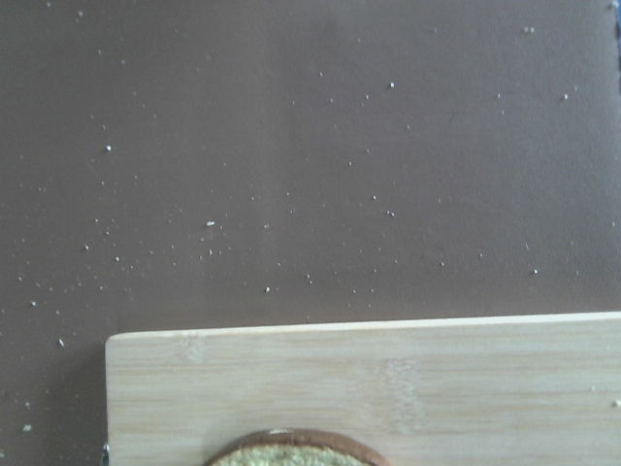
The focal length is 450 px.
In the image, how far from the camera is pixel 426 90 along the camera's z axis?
0.25 meters

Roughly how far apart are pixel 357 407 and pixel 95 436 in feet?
0.53

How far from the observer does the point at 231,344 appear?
0.823 feet

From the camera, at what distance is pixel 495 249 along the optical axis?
243 mm

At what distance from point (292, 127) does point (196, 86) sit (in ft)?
0.21

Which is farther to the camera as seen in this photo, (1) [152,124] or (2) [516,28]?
(1) [152,124]

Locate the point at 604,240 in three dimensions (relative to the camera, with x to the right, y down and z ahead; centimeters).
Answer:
(15.4, 0.5, 23.5)

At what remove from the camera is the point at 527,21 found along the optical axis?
0.25 metres

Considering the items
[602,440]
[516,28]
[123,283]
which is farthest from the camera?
[123,283]

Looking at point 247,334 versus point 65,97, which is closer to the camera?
point 247,334

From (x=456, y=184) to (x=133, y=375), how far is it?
21.2 cm

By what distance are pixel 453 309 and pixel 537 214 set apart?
0.07 m

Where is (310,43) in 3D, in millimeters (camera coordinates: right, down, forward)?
(-1, -110, 263)

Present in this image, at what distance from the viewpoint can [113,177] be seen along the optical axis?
276 mm

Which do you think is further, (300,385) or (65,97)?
(65,97)

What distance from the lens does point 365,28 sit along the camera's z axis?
259mm

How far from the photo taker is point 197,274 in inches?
10.45

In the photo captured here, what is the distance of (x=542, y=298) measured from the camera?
0.24 meters

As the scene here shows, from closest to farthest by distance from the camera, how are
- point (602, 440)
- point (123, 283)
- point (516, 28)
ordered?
1. point (602, 440)
2. point (516, 28)
3. point (123, 283)

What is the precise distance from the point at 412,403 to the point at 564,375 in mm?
78

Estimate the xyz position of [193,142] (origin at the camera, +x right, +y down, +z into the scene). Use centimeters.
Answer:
(-7.1, -5.4, 27.0)

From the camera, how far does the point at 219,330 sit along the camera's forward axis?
256 millimetres

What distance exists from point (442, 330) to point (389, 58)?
15.4 cm
